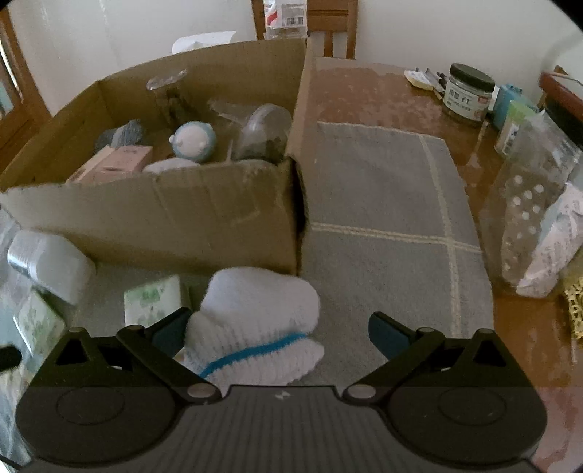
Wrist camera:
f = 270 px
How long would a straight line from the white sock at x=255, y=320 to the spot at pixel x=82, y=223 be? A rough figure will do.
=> About 13 centimeters.
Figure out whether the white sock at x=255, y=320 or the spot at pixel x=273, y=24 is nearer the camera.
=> The white sock at x=255, y=320 is closest.
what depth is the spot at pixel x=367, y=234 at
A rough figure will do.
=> I'd estimate 20 centimeters.
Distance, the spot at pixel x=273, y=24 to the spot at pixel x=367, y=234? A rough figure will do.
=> Best guess: 34 centimeters.
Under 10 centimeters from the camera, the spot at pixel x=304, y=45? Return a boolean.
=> False
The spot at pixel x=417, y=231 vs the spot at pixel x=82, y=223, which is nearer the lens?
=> That would be the spot at pixel x=82, y=223.
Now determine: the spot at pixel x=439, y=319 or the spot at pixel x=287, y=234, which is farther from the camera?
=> The farther one is the spot at pixel x=439, y=319.
